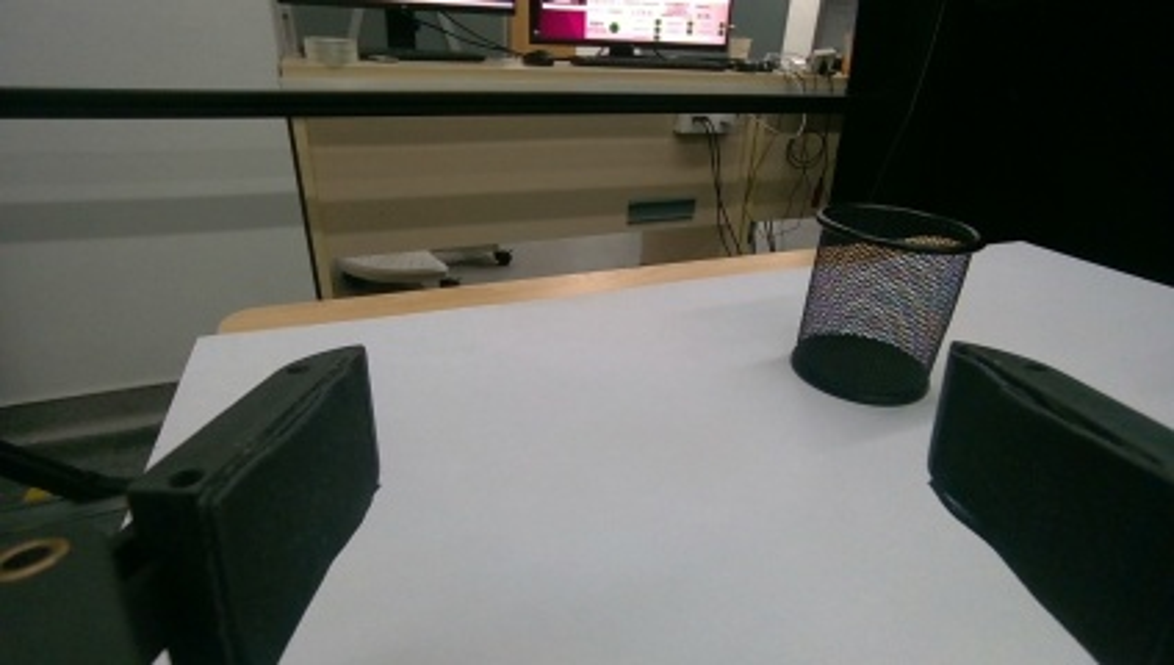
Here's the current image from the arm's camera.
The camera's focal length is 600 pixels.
physical length of the cup located at 895,253 (cm): 12.7
